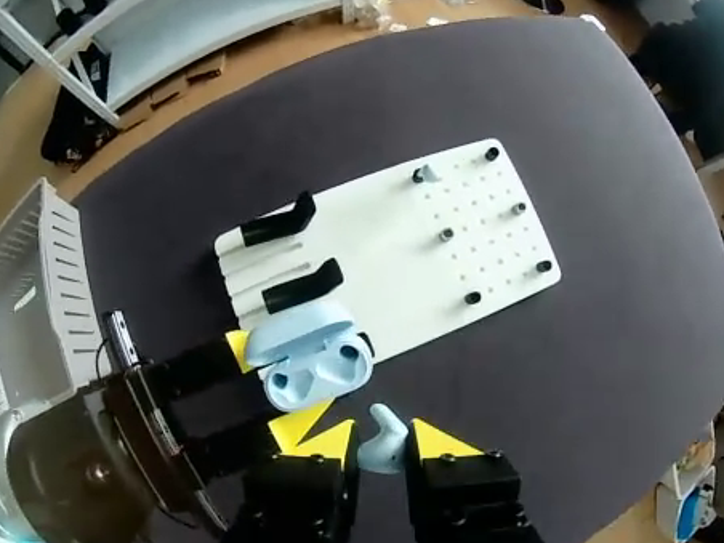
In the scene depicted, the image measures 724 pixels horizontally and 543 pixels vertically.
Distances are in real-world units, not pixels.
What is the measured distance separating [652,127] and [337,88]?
45.6 centimetres

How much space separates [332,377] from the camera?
14.2 cm

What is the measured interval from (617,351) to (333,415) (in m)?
0.31

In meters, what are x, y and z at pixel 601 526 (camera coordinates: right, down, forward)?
(0.295, 0.315, 0.251)

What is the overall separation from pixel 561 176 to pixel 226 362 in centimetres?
35.8

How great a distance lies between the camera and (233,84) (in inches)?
46.38

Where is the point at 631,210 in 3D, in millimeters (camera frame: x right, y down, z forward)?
(321, -84, 309)

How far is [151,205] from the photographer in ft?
1.04

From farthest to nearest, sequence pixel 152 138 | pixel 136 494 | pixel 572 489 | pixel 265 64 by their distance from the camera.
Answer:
pixel 265 64 > pixel 152 138 > pixel 572 489 > pixel 136 494

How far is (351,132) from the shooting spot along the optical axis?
0.32m

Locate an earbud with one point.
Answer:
(383, 433)

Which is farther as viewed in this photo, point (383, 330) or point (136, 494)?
point (383, 330)

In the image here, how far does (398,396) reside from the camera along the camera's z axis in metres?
0.28

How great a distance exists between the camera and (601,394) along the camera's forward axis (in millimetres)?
278

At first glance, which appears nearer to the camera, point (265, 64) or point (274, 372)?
point (274, 372)

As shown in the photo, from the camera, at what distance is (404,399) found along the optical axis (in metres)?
0.28

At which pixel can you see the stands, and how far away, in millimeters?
(284, 225), 280 millimeters

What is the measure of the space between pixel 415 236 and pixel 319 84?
206 mm

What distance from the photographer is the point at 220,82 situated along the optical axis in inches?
46.58
